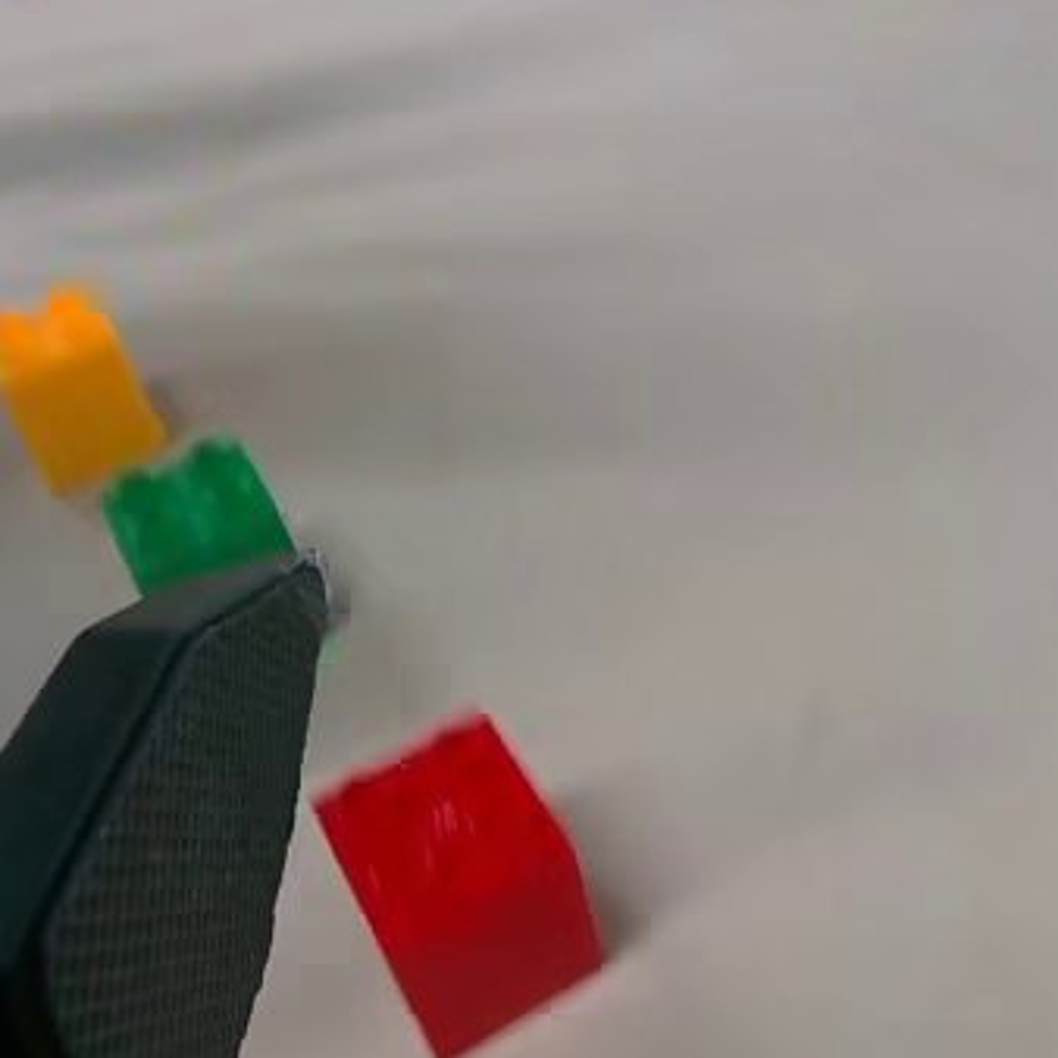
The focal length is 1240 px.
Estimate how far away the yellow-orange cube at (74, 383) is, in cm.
29.1
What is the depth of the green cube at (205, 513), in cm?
24.2
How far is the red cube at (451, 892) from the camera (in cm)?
16.4
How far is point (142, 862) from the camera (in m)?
0.065
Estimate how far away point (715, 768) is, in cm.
22.3
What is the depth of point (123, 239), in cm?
42.4
